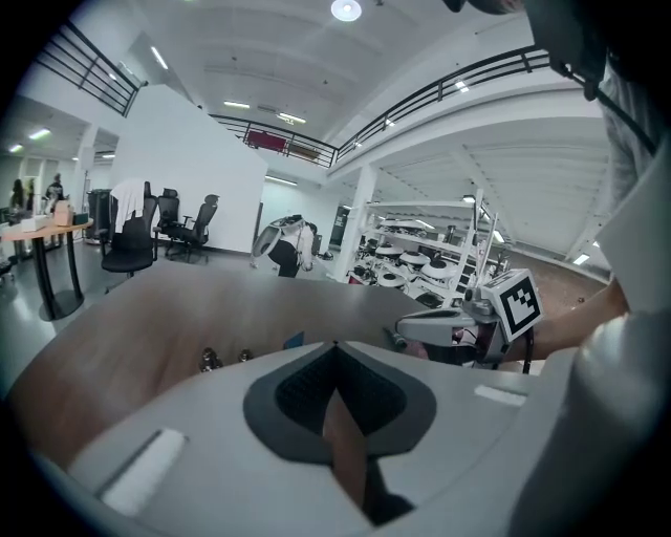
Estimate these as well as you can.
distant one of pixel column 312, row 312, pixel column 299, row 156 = pixel column 299, row 156
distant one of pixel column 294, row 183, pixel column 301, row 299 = pixel column 294, row 183
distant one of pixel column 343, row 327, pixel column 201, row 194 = pixel column 201, row 194
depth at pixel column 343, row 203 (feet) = 19.1
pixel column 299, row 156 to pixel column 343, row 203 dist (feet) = 7.6
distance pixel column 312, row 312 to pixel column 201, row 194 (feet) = 11.6
